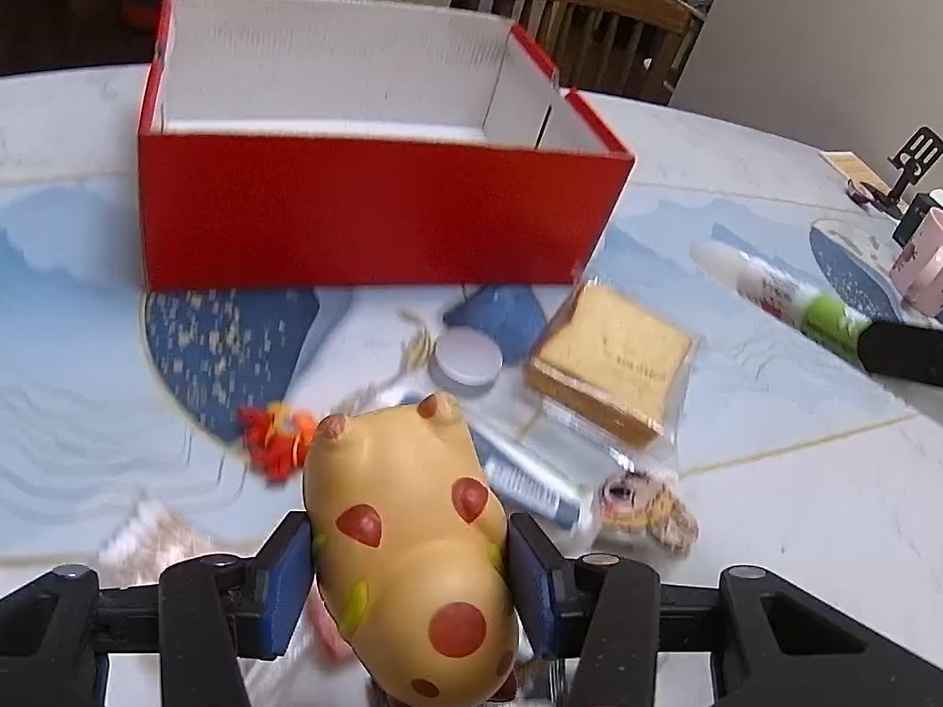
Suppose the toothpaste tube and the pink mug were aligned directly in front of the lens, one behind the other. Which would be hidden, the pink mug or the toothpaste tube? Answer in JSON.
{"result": "the pink mug"}
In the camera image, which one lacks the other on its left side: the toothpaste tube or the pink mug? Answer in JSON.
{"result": "the toothpaste tube"}
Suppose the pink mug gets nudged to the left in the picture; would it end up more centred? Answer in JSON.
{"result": "yes"}
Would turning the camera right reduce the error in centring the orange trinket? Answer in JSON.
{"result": "no"}
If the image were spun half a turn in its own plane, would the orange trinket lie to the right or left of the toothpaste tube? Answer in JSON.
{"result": "right"}
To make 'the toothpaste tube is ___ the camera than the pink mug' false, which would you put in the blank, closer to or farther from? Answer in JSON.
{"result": "farther from"}
